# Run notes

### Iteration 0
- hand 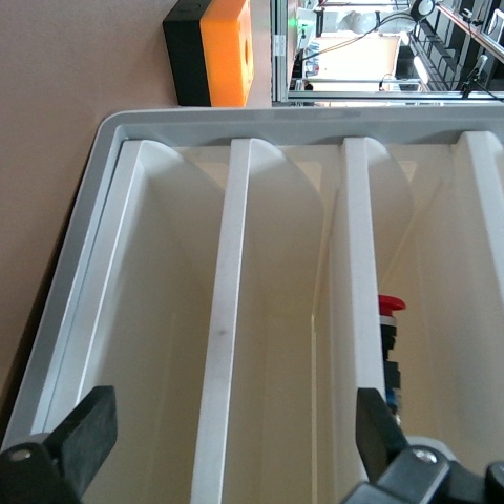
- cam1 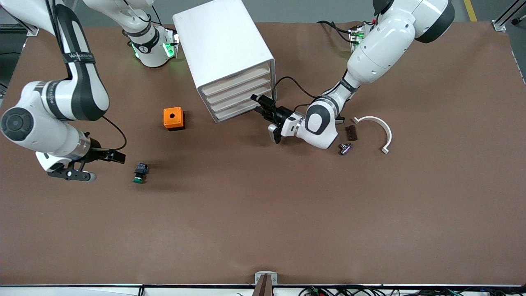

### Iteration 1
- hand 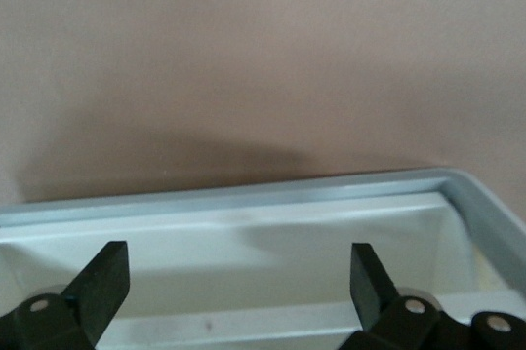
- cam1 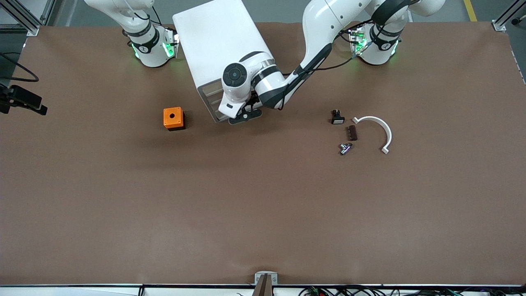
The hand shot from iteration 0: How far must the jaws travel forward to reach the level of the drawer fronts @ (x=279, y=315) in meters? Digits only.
0.329
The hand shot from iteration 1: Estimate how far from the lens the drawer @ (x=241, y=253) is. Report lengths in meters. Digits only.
0.202
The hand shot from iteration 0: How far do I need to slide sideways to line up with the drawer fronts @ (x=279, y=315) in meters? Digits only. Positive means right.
0.032
